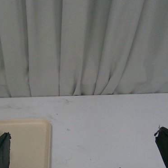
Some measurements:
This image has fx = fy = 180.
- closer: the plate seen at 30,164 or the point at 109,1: the plate seen at 30,164
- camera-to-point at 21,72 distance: 54.2 centimeters
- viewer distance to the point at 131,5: 48.0 centimeters
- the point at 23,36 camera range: 48.5 centimeters
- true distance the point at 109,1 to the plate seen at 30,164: 44.7 centimeters
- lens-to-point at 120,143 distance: 45.3 centimeters
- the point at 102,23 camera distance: 51.8 centimeters
